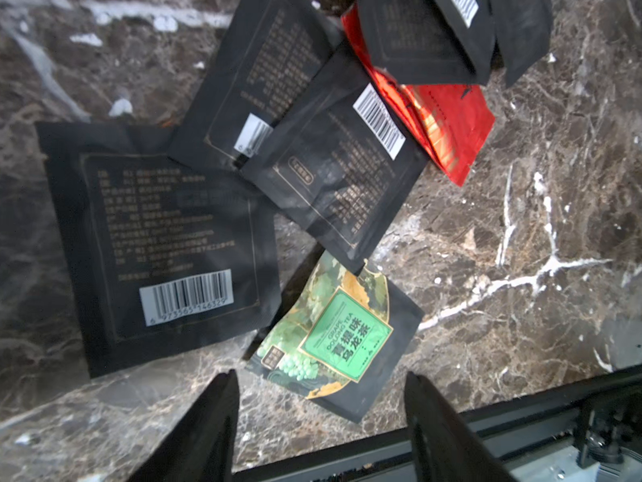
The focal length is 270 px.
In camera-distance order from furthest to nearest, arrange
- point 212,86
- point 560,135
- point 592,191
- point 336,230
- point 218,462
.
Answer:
point 592,191
point 560,135
point 336,230
point 212,86
point 218,462

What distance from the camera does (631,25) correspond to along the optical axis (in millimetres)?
218

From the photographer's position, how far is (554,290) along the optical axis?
233 millimetres

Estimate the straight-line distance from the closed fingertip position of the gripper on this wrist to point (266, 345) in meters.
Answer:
0.051

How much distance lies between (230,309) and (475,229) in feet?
0.544

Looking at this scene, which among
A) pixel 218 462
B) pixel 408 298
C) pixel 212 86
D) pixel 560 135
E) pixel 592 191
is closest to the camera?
pixel 218 462

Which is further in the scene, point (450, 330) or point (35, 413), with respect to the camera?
point (450, 330)

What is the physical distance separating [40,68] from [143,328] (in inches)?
3.77

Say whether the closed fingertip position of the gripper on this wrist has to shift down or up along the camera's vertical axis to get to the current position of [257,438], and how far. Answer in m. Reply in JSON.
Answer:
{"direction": "down", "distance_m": 0.052}

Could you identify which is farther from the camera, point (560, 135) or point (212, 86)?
point (560, 135)

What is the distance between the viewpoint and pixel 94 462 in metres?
0.122

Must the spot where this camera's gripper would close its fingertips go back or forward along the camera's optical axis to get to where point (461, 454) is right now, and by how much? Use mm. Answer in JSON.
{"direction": "back", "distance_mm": 29}

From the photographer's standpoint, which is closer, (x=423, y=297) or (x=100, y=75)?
(x=100, y=75)

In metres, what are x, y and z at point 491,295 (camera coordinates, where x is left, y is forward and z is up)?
(-0.131, 0.203, -0.039)

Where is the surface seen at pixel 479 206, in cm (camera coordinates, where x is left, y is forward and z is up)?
(-11.0, 18.4, 2.3)

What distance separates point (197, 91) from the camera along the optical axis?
0.109m

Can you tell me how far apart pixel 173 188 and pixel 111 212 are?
0.023 metres

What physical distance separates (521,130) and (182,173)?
8.69 inches

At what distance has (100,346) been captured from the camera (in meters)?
0.110

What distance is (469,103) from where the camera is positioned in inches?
6.00

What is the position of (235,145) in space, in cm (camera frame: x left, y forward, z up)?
(3.6, 11.6, 3.8)

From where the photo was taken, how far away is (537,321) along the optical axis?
0.231 metres

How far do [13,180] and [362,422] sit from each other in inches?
8.03

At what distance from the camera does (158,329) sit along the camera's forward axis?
117 mm

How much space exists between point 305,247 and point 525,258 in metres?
0.186

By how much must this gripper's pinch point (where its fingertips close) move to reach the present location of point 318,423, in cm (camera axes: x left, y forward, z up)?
(0.4, 6.7, -5.4)

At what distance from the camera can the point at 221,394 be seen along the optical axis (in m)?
0.089
